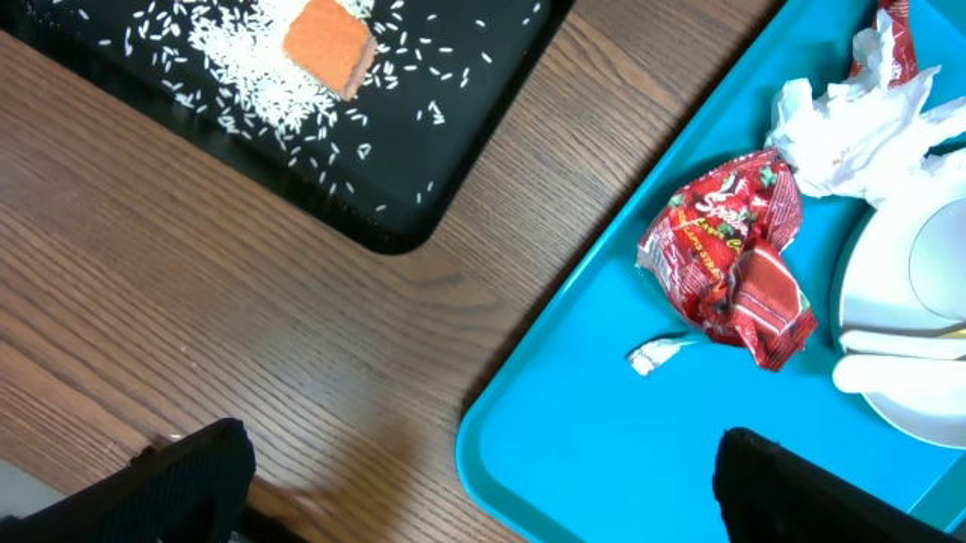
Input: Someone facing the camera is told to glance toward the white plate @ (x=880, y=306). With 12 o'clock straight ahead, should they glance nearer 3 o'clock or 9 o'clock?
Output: 9 o'clock
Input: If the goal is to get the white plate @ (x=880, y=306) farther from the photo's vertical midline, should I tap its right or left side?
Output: left
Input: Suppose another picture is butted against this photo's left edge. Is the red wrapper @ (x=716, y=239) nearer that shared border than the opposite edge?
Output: no
